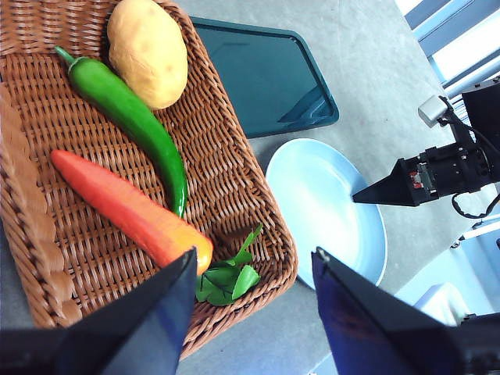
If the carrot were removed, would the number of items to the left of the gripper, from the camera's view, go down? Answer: yes
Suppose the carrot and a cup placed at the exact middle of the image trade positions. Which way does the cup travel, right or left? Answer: left
